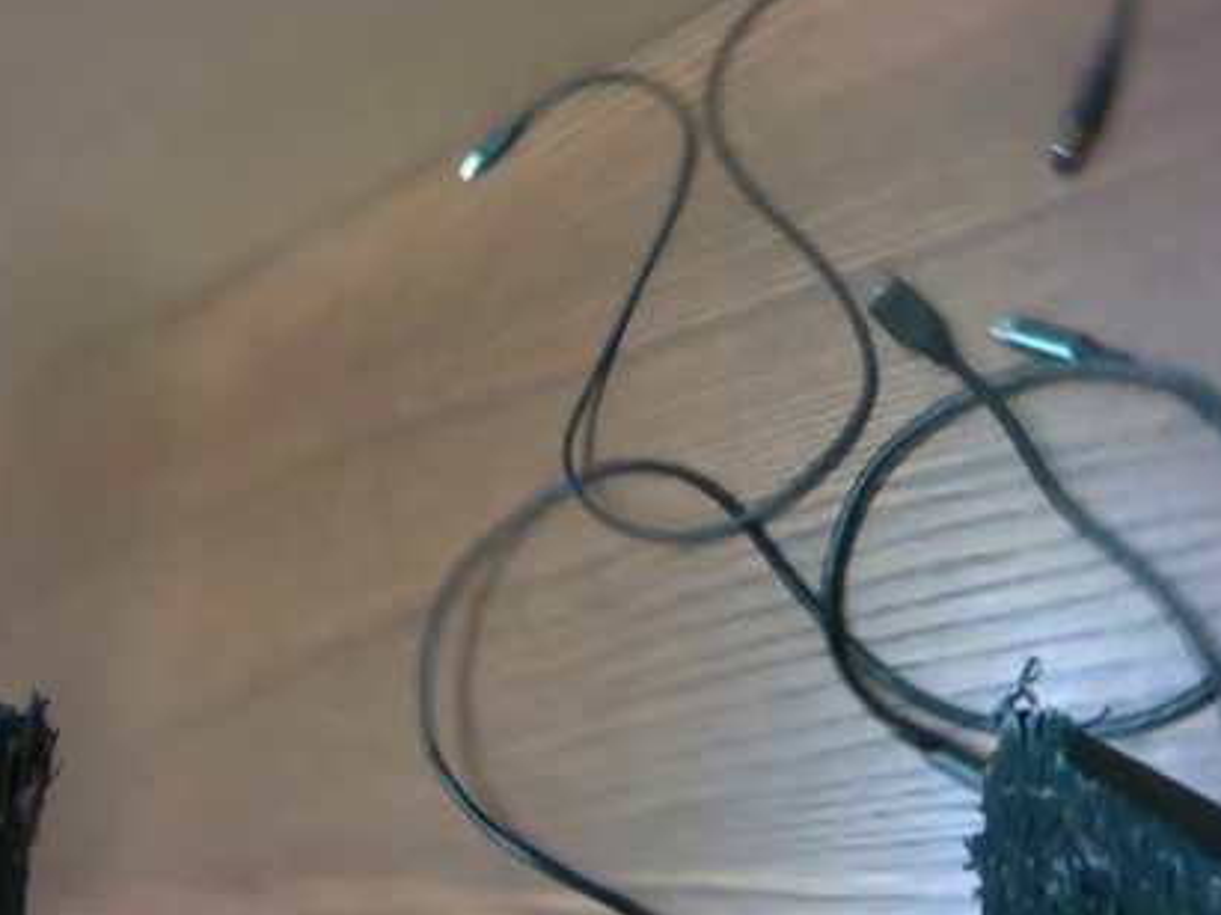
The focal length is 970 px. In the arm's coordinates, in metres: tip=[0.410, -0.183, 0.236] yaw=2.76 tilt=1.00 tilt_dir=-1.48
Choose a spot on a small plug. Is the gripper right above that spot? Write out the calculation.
Small plug: at (907, 316)
Going straight down, the gripper lands at: (1014, 808)
Error right in the picture ≈ -0.005 m
Error up in the picture ≈ 0.164 m
Picture right, in the arm's axes = (cos(yaw), sin(yaw)) = (cos(2.76), sin(2.76)) = (-0.928, 0.372)
Picture up, in the arm's axes = (-sin(yaw), cos(yaw)) = (-0.372, -0.928)
Move = error right · picture right + error up · picture up = -0.005 · (-0.928, 0.372) + 0.164 · (-0.372, -0.928) = (-0.056, -0.154) m
Target = tip + move = (0.410, -0.183) + (-0.056, -0.154) = (0.354, -0.337) m
Length of the move = √((-0.056)² + (-0.154)²) = 0.164 m
Lined up (within 0.02 m)? 0.164 ≥ 0.02, so no
